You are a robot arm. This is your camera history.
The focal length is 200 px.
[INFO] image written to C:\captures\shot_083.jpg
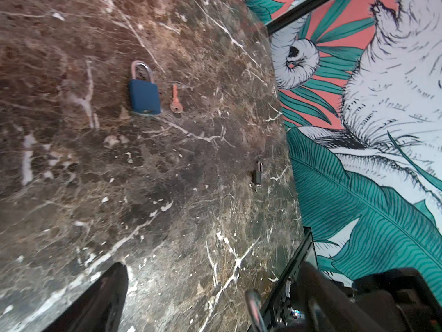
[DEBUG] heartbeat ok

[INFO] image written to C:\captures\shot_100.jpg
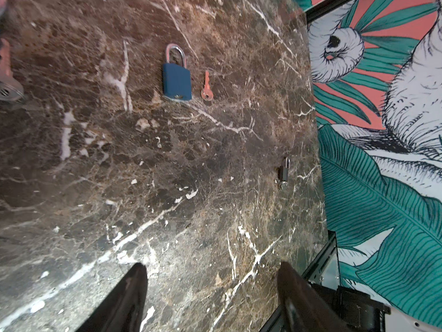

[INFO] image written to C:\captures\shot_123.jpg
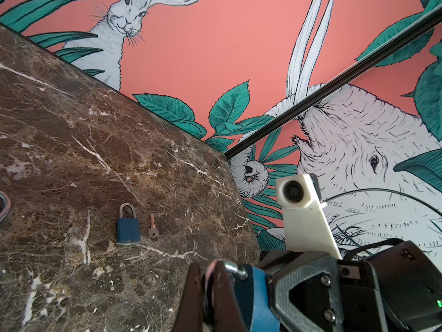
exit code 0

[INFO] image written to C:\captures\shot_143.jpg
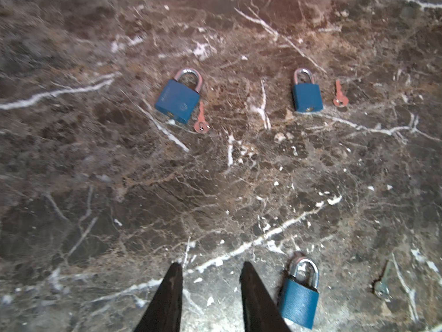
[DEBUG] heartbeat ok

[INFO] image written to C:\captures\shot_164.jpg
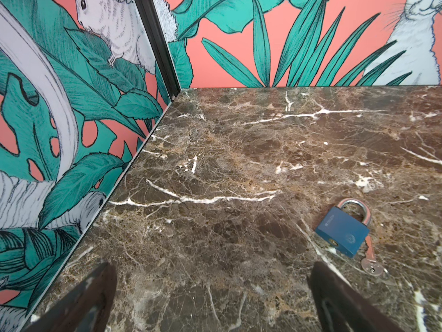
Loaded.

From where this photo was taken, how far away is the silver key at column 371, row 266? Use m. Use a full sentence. The distance between the camera and the silver key at column 371, row 266 comes out to 0.229 meters.
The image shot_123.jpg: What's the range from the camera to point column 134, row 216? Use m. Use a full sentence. The distance between the camera and point column 134, row 216 comes out to 0.337 meters.
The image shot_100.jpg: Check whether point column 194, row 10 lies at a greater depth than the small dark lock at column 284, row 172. Nope
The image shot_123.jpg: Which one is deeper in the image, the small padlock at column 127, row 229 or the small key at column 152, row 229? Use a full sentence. Between the small key at column 152, row 229 and the small padlock at column 127, row 229, the one lying at greater depth is the small key.
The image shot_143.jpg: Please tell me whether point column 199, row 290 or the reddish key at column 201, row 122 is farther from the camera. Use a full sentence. Looking at point column 199, row 290 and the reddish key at column 201, row 122, the one further back is the reddish key at column 201, row 122.
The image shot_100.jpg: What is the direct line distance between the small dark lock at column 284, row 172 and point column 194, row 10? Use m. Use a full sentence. Going straight from the small dark lock at column 284, row 172 to point column 194, row 10 covers 0.327 meters.
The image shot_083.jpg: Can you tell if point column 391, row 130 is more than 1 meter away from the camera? Nope
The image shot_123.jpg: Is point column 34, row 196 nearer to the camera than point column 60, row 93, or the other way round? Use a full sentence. Between point column 60, row 93 and point column 34, row 196, the one that comes first in depth is point column 34, row 196.
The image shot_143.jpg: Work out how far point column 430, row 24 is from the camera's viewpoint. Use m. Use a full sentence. The range from the camera to point column 430, row 24 is 0.368 meters.
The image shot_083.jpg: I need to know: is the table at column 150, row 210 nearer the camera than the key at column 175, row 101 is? Yep
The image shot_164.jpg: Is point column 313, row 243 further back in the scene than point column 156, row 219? Nope
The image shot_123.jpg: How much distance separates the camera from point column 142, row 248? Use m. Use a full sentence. The camera is separated from point column 142, row 248 by 0.336 meters.
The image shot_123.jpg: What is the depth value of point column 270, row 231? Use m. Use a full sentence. Along the camera's viewing axis, point column 270, row 231 is 0.827 meters out.
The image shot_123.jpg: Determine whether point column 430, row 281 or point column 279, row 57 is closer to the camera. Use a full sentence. Looking at point column 430, row 281 and point column 279, row 57, the camera sits closer to point column 430, row 281.
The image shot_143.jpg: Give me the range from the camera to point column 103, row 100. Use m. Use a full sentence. Looking through the camera, point column 103, row 100 is about 0.238 meters away.
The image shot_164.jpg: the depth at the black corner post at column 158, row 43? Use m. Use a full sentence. The range from the camera to the black corner post at column 158, row 43 is 0.490 meters.
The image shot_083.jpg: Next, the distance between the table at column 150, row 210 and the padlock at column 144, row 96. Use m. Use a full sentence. The distance from the table at column 150, row 210 to the padlock at column 144, row 96 is 0.131 meters.
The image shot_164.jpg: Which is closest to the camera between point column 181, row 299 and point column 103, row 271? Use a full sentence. Of the two, point column 181, row 299 and point column 103, row 271, the one nearest the camera is point column 103, row 271.
